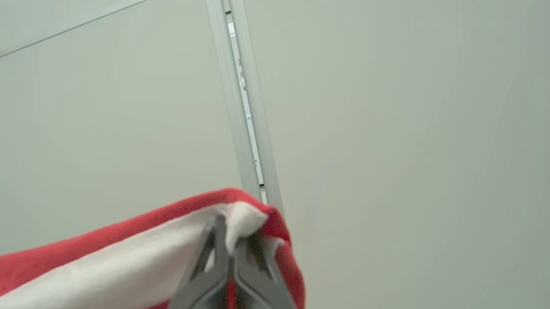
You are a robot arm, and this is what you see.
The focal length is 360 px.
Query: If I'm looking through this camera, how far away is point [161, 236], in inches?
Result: roughly 4 inches
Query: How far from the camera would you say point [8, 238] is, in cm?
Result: roughly 84 centimeters
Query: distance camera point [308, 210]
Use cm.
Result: roughly 78 centimeters
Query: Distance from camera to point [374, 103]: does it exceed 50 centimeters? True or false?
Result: true
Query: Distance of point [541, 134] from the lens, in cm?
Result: roughly 73 centimeters
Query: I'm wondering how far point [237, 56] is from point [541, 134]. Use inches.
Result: roughly 24 inches
